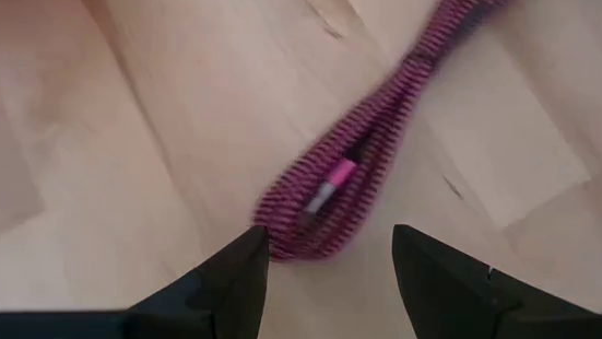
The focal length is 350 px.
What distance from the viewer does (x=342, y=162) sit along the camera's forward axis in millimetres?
125

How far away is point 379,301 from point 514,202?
0.059m

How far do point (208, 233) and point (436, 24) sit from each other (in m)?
0.115

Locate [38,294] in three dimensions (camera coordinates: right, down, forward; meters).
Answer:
(-0.093, 0.045, 0.123)

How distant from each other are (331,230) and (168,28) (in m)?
0.103

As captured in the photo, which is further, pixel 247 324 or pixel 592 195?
pixel 592 195

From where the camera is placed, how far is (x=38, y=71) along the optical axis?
14.2 cm

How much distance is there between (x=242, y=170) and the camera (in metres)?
0.131

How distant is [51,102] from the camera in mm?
139

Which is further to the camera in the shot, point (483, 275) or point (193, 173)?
point (193, 173)

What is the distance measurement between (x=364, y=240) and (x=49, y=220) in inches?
4.55

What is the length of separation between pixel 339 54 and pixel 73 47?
0.108 m

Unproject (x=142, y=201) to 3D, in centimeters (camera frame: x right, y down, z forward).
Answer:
(-5.8, 1.2, 12.9)

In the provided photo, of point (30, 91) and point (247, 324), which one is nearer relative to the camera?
point (247, 324)

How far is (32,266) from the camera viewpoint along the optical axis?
126 mm

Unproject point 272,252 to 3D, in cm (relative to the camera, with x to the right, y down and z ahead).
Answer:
(-1.0, 2.8, 12.1)

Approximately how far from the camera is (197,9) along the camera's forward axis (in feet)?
0.479

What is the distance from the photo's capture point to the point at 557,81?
134mm

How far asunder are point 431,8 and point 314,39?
0.049 m

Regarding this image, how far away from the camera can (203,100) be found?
0.451ft

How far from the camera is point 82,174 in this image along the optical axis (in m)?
0.132
